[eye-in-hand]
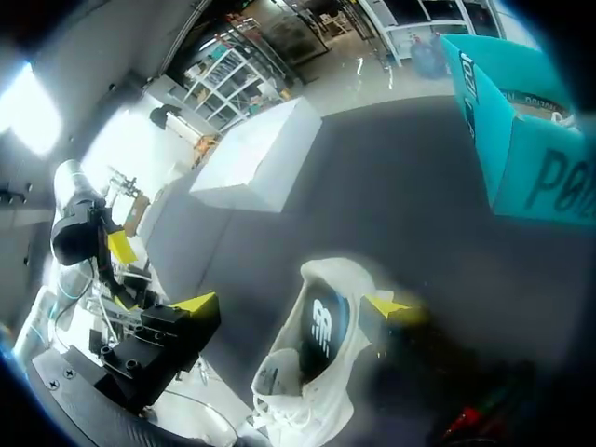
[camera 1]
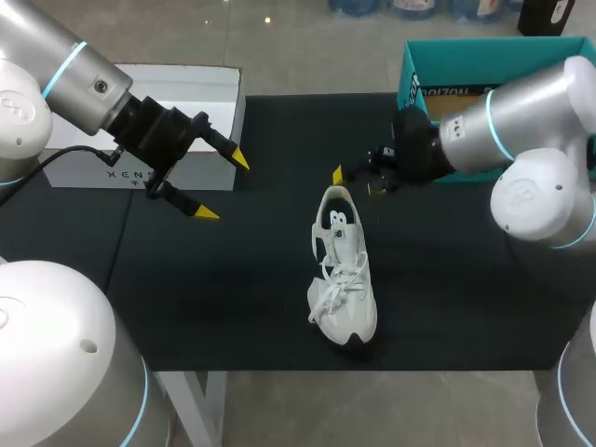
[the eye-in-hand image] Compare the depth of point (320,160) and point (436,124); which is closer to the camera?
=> point (436,124)
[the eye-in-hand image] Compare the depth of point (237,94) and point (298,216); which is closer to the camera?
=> point (298,216)
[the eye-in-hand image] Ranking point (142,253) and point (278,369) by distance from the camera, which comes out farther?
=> point (142,253)
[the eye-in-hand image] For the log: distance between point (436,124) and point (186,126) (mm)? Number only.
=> 5106
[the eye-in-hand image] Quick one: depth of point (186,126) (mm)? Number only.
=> 3860
